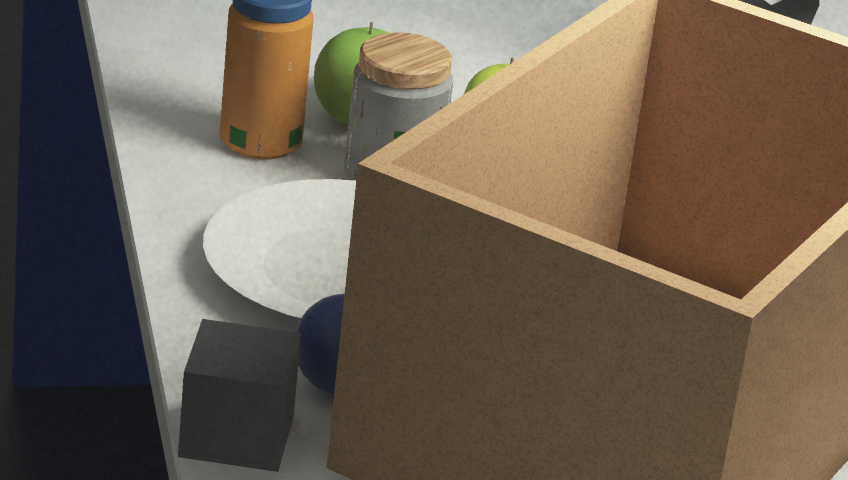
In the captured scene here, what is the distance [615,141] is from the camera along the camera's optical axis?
1.851m

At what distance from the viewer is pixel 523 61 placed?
169.1 centimetres

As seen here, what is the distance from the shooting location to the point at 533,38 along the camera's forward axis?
2.240 meters

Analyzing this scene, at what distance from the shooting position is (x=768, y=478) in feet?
5.177

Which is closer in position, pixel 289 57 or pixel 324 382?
pixel 324 382

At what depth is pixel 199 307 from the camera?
5.931ft

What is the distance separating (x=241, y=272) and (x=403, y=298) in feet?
0.936

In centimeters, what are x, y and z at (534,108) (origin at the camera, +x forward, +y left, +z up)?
(170.9, -7.2, 8.6)

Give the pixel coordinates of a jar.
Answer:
(394, 91)

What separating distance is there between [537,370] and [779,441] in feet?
0.516

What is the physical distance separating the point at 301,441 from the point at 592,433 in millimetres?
232

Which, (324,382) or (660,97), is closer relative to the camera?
(324,382)

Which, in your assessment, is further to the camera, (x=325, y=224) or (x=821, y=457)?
(x=325, y=224)

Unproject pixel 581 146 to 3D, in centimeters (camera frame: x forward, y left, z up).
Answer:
(180.0, -10.8, 6.4)

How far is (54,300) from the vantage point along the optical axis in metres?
2.966

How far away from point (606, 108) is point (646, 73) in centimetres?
5.8

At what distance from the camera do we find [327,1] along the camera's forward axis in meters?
2.261

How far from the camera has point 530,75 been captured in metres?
1.685
